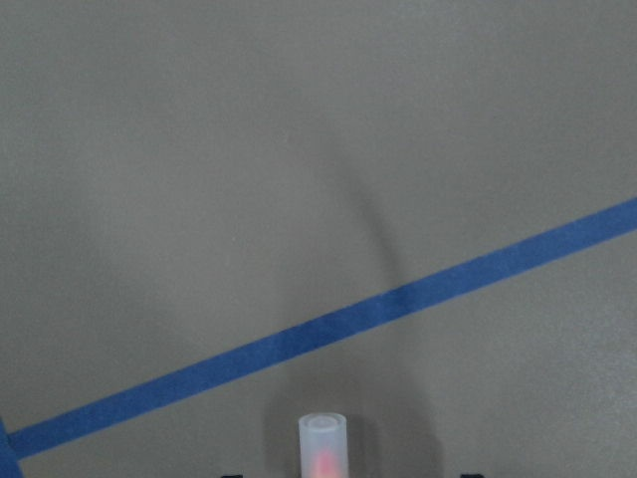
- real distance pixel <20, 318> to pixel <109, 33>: 0.11 m.
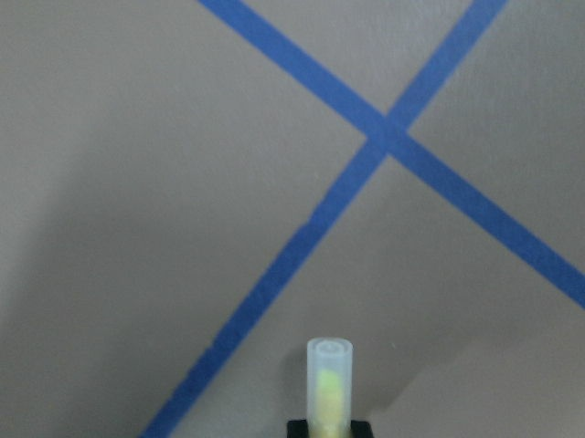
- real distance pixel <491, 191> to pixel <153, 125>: 0.13 m.
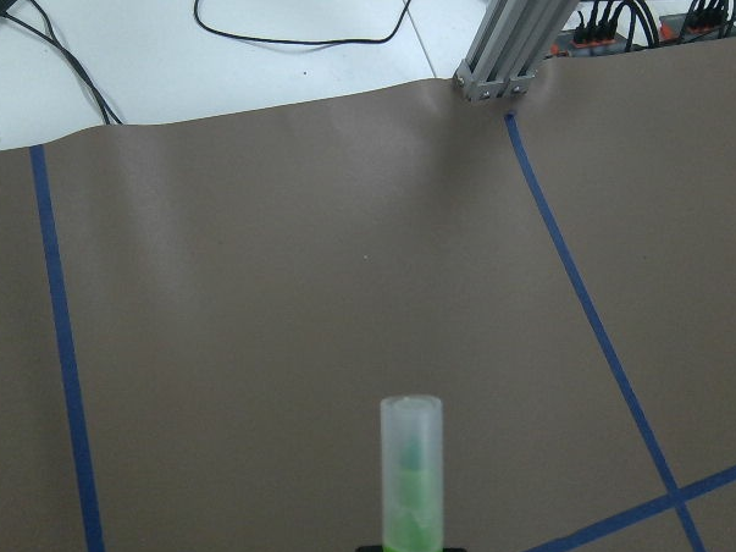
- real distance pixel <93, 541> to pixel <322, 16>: 0.59 m.
